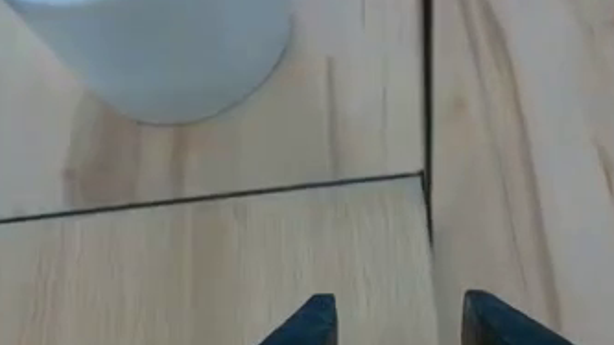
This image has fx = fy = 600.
Checking the point at (142,144) against the point at (201,292), the farther from the camera turns out to be the point at (142,144).
The point at (142,144) and the point at (211,115) are 1.2 inches apart.
The vector from the point at (185,238) to the point at (399,205) has a length of 2.4 inches.
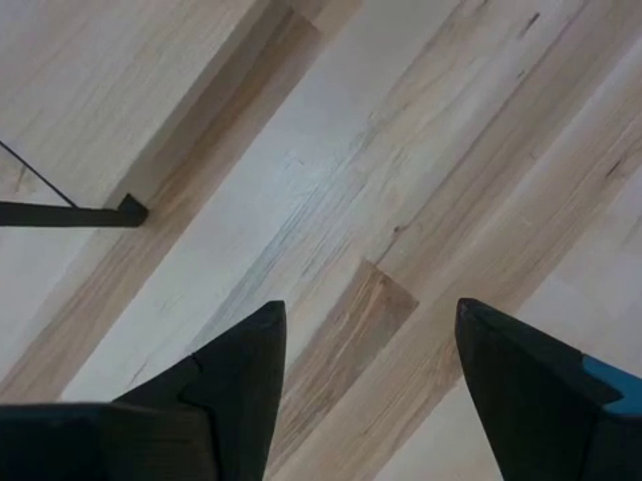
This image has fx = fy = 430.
Checking the point at (257,437) against the point at (341,222), the farther from the camera turns out to be the point at (341,222).
The point at (257,437) and the point at (289,214) are 6.9 inches apart.
The vector from the point at (83,241) to the point at (635,169) has a length of 12.4 inches.
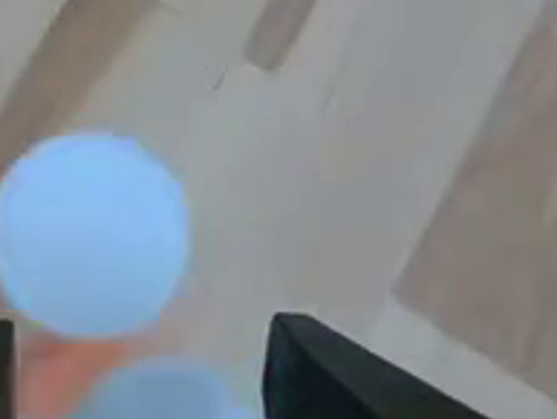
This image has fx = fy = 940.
Checking the point at (344,356) against the point at (454,79), the farther from the camera turns out to be the point at (454,79).
The point at (186,122) and the point at (344,356) are 3.8 inches apart.
The vector from the point at (454,79) to the point at (301,125) has a length of 1.4 inches.
